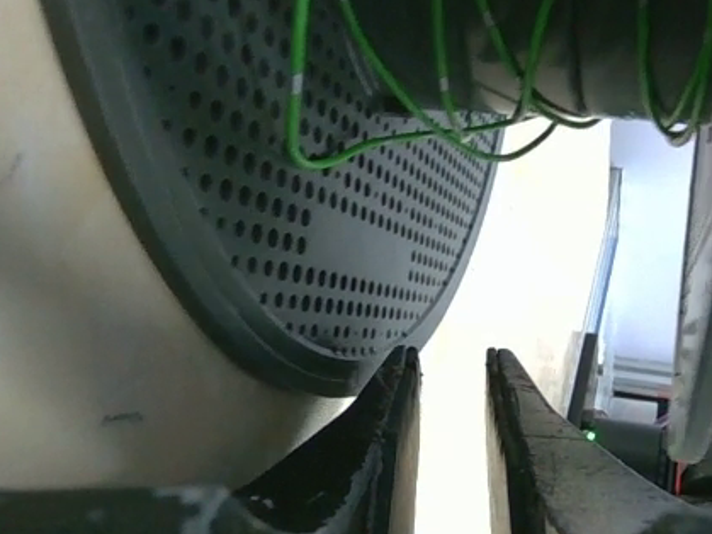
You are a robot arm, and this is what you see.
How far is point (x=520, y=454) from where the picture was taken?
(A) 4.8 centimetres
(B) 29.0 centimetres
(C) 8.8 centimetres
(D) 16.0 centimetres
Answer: C
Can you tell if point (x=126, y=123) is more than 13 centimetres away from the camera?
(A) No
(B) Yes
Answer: A
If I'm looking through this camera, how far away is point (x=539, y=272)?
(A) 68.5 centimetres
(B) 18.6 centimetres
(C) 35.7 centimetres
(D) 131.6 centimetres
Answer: C
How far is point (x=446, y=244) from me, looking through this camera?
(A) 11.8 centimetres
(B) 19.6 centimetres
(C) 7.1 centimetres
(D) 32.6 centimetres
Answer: B
